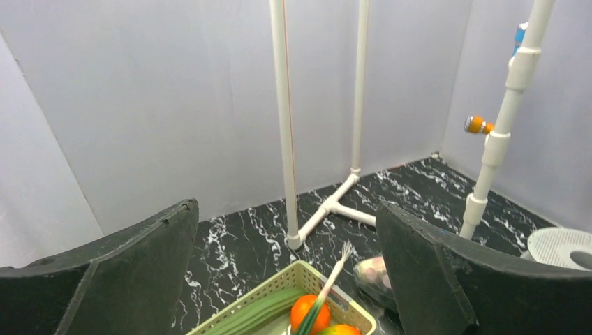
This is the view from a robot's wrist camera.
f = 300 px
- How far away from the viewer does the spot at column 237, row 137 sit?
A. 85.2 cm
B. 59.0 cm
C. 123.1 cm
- A
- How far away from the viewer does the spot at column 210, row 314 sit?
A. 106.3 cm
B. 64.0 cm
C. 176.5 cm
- B
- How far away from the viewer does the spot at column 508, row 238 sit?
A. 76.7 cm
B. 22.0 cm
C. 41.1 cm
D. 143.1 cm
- A
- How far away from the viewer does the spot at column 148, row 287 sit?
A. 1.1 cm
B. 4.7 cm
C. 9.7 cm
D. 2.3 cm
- C
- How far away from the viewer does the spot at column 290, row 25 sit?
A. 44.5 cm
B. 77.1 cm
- B
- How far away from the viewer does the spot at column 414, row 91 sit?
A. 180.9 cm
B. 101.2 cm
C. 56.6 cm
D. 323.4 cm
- B
